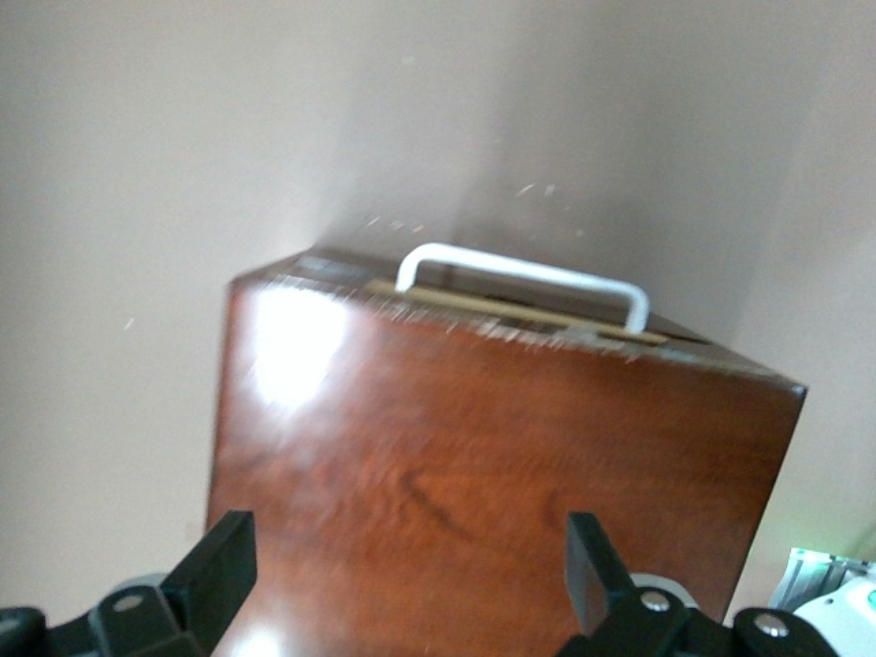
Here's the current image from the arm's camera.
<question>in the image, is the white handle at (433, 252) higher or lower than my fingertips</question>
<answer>Higher.</answer>
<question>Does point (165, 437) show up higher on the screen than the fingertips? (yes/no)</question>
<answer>Yes.</answer>
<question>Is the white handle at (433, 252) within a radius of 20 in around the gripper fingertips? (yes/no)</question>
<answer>Yes.</answer>
